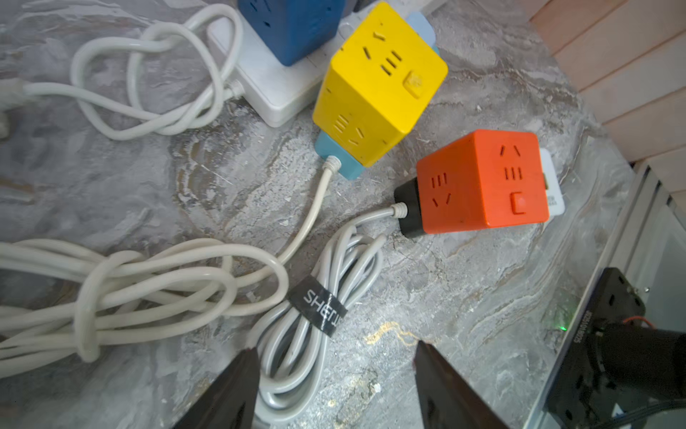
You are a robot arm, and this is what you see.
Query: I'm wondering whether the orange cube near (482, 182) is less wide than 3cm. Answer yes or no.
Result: no
